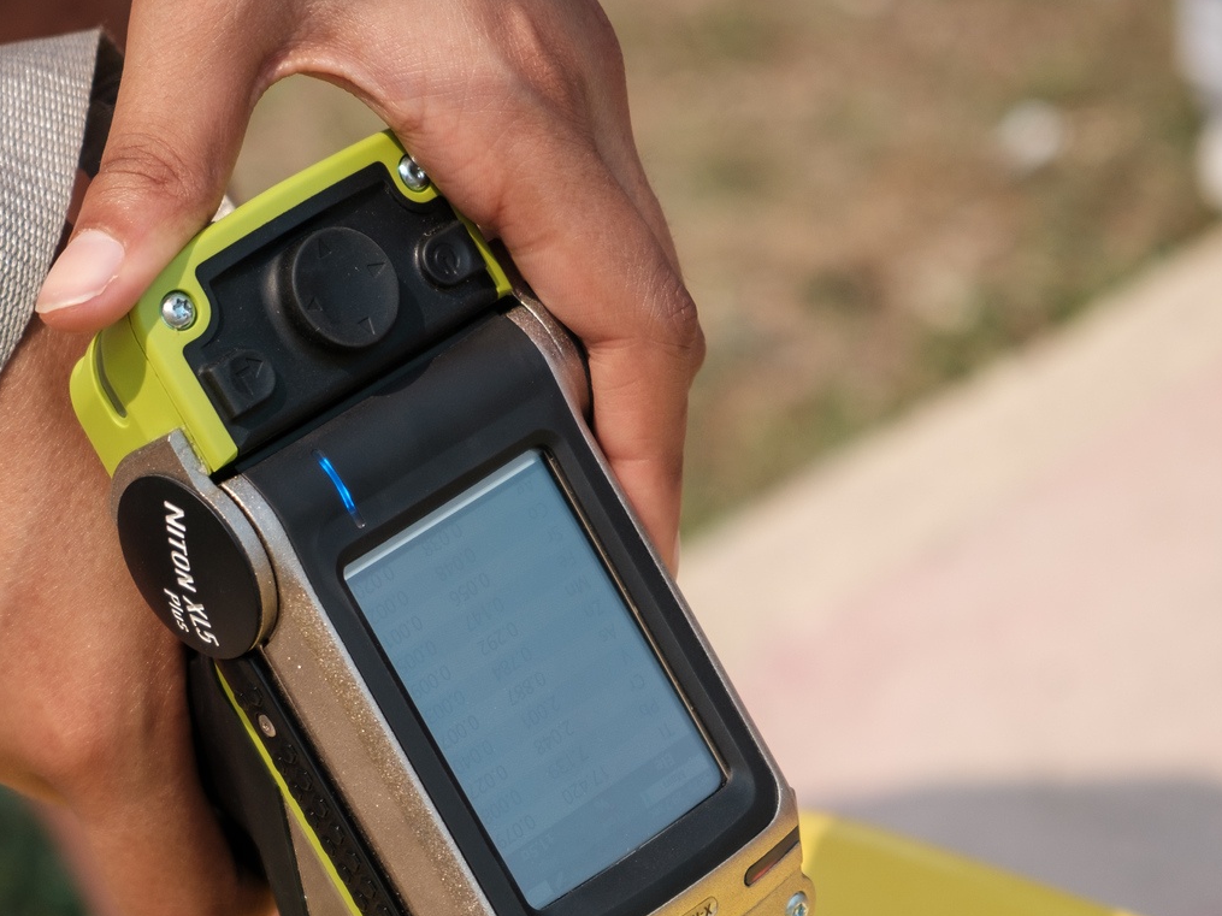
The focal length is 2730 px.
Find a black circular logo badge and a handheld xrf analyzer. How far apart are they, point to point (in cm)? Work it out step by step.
Black circular logo badge: pixel (190, 568), depth ≈ 41.4 cm
Handheld xrf analyzer: pixel (476, 785), depth ≈ 41.6 cm
Gap in the image plane ≈ 5.5 cm
Depth gap = 41.6 - 41.4 = 0.2 cm
Straight-line distance = √(gap in the image plane² + depth gap²) = √(5.5² + 0.2²) = 5.5 cm
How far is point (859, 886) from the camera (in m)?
0.56
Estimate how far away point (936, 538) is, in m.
0.98
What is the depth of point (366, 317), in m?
0.43
